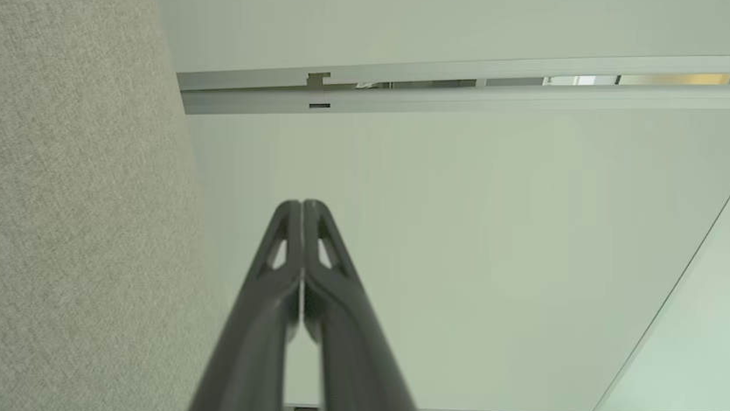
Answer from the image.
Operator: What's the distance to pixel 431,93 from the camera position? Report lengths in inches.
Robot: Roughly 28.0 inches from the viewpoint.
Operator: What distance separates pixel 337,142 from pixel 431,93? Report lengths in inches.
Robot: Straight line: 6.8 inches.
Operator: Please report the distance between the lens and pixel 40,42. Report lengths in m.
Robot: Looks like 0.175 meters.
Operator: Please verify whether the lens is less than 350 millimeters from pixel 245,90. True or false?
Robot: False
